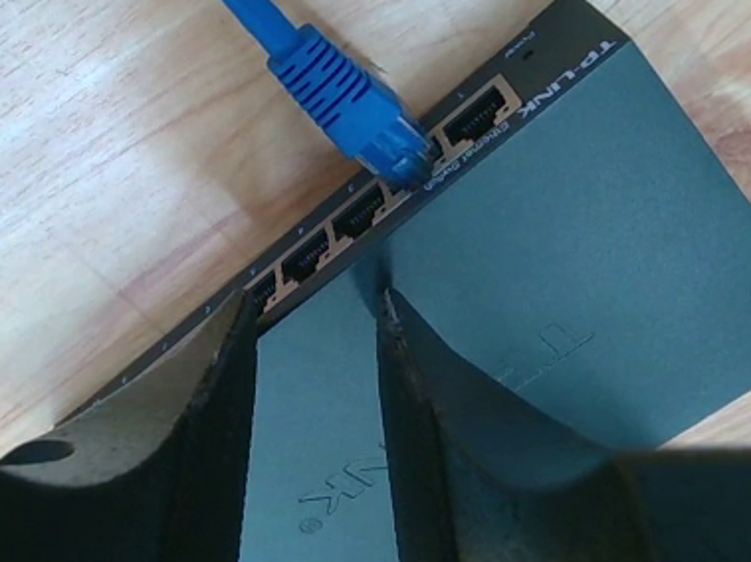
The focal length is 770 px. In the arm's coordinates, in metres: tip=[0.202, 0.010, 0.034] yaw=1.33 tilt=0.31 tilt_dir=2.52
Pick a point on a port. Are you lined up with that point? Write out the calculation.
Port: pixel (355, 220)
Where the gripper would land: (316, 315)
Error right in the image ≈ 0.009 m
Error up in the image ≈ 0.015 m
Image right, in the arm's axes = (cos(yaw), sin(yaw)) = (cos(1.33), sin(1.33)) = (0.238, 0.971)
Image up, in the arm's axes = (-sin(yaw), cos(yaw)) = (-0.971, 0.238)
Move = error right × image right + error up × image up = 0.009 × (0.238, 0.971) + 0.015 × (-0.971, 0.238) = (-0.012, 0.012) m
Target = tip + move = (0.202, 0.010) + (-0.012, 0.012) = (0.190, 0.022) m
Distance to move = √((-0.012)² + 0.012²) = 0.017 m
Lined up (within 0.02 m)? 0.017 < 0.02, so yes
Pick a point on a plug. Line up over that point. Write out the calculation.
Plug: pixel (355, 107)
Where the gripper would land: (316, 315)
Error right in the image ≈ 0.007 m
Error up in the image ≈ 0.041 m
Image right, in the arm's axes = (cos(yaw), sin(yaw)) = (cos(1.33), sin(1.33)) = (0.238, 0.971)
Image up, in the arm's axes = (-sin(yaw), cos(yaw)) = (-0.971, 0.238)
Move = error right × image right + error up × image up = 0.007 × (0.238, 0.971) + 0.041 × (-0.971, 0.238) = (-0.038, 0.017) m
Target = tip + move = (0.202, 0.010) + (-0.038, 0.017) = (0.164, 0.027) m
Distance to move = √((-0.038)² + 0.017²) = 0.042 m
Lined up to begin with (within 0.02 m)? 0.042 ≥ 0.02, so no
